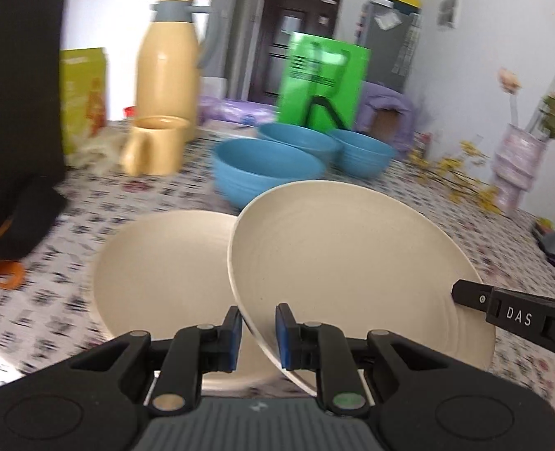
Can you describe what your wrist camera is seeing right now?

My black gripper is at a large cream plate or shallow bowl, with another cream dish beside it and blue bowls, a yellow mug, a tall yellow jug and a bright green item behind them on a patterned surface.

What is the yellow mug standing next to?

A tall yellow jug

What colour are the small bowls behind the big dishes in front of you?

The small bowls are blue.

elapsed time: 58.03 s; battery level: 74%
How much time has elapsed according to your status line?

The elapsed time is 58.03 s.

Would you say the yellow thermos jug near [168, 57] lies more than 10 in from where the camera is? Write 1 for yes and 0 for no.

1

